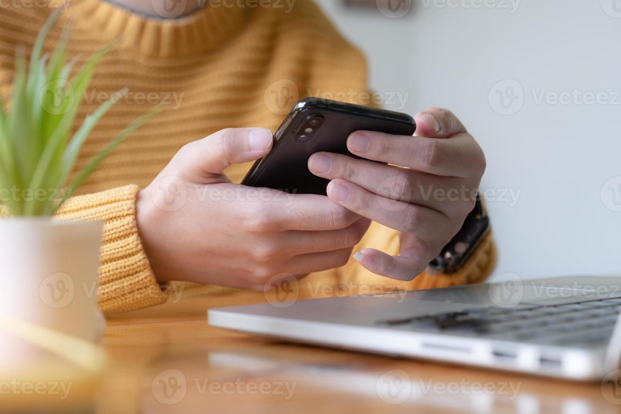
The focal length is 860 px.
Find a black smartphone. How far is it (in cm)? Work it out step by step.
Position in the image: (318, 137)
Edge pixels: (241, 182), (404, 113)
Apparent span = sqrt((404 - 241)^2 + (182 - 113)^2) = 177 px
Actual span ≈ 9.0 cm
Depth = focal length * actual span / apparent span = 860 * 9.0 / 177 = 43.7 cm
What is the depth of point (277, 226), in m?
0.472
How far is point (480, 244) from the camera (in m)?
0.580
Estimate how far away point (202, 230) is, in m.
0.492
